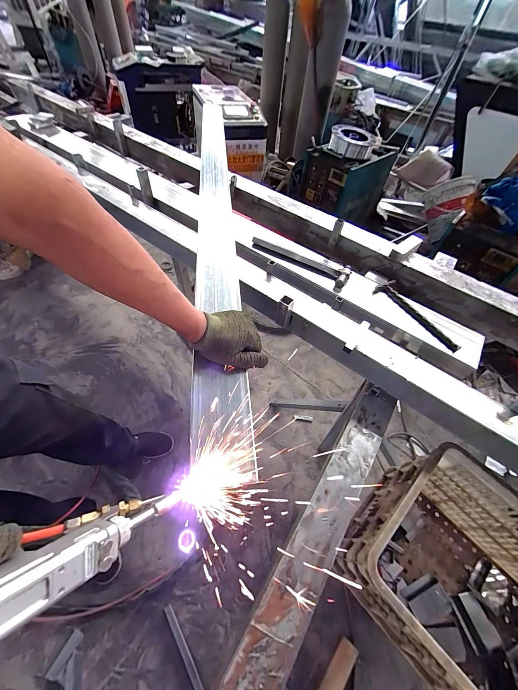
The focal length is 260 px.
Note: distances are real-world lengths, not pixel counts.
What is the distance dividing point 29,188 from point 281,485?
117.4 centimetres

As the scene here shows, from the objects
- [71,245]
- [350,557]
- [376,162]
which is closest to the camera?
[71,245]

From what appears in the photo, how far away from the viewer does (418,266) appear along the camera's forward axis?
847 mm

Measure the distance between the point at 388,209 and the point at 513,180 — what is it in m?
1.025

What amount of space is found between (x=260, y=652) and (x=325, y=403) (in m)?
0.724

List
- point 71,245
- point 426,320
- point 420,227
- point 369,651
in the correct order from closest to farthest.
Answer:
point 71,245, point 426,320, point 369,651, point 420,227

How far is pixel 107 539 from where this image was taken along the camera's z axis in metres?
0.239

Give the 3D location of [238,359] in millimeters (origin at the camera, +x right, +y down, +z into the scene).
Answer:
(-37, 26, 466)

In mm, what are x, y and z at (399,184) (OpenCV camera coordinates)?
(1195, -1372, 2217)

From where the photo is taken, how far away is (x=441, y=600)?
62.8 centimetres

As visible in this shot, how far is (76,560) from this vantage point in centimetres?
21.8

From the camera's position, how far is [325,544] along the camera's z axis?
1.557 feet

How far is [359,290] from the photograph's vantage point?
32.58 inches

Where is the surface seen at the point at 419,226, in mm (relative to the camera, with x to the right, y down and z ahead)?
(1180, -872, 1917)

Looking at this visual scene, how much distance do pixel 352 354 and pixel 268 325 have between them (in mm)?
981

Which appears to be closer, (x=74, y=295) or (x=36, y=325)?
(x=36, y=325)

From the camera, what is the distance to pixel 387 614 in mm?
535

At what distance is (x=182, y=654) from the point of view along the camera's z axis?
31.58 inches

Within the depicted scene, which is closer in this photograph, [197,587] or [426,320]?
[426,320]

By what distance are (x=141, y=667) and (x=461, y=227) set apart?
2032 mm

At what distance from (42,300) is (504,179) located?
2431 millimetres

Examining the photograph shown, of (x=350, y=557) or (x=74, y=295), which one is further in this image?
(x=74, y=295)

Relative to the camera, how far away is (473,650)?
58.1cm
